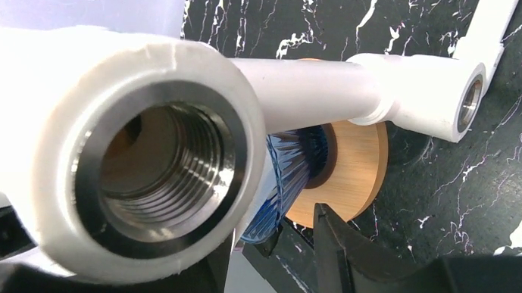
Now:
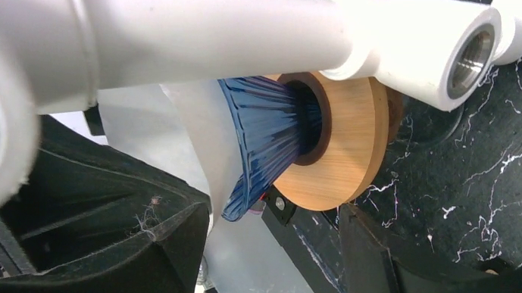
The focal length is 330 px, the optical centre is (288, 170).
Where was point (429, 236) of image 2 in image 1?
[409, 246]
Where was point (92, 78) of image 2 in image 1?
moved
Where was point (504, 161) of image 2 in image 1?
[465, 171]
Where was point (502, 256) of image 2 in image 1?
[474, 254]
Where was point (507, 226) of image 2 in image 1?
[475, 227]
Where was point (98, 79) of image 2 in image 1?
moved
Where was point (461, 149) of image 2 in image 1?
[427, 165]
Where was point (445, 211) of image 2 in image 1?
[420, 221]
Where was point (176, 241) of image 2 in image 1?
on the gripper
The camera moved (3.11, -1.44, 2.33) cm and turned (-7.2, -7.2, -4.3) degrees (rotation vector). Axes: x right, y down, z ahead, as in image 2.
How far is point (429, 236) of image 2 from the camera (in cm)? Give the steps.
Same point in image 1: (409, 246)
Lens distortion: small
With the camera's turn undone = (409, 246) rotated by (7.2, 7.2, 4.3) degrees = (450, 217)
Parallax in x = 450 - 429 = 21 px
Pixels from centre = 450 - 288 = 162 px
Depth = (focal length * move right - pixels from centre * move ahead) / parallax = (330 * 3.11 - 162 * 2.33) / 21 = (1026.3 - 377.46) / 21 = 648.84 / 21 = 30.9 cm
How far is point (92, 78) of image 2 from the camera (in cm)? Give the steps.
Same point in image 1: it moved, so can't triangulate
Estimated depth: about 8.0 cm
